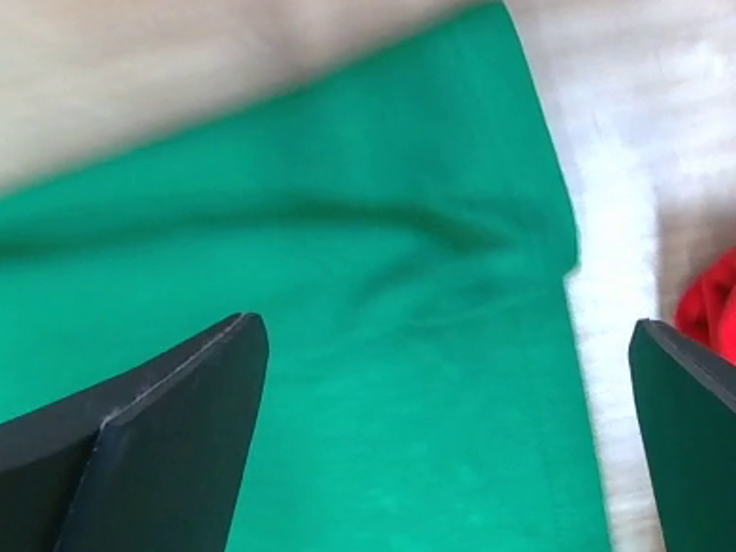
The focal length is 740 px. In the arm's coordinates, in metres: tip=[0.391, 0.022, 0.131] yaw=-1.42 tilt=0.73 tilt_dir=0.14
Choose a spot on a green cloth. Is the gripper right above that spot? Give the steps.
Green cloth: pixel (418, 549)
Where the gripper would land: (443, 251)
Error right in the image ≈ -0.009 m
Error up in the image ≈ -0.117 m
Image right, in the arm's axes = (cos(yaw), sin(yaw)) = (cos(-1.42), sin(-1.42)) = (0.150, -0.989)
Image up, in the arm's axes = (-sin(yaw), cos(yaw)) = (0.989, 0.150)
Move = error right · image right + error up · image up = -0.009 · (0.150, -0.989) + (-0.117) · (0.989, 0.150) = (-0.117, -0.009) m
Goal = tip + move = (0.391, 0.022) + (-0.117, -0.009) = (0.274, 0.013) m
Distance to move = √((-0.117)² + (-0.009)²) = 0.117 m
Lined up (within 0.02 m)? 0.117 ≥ 0.02, so no
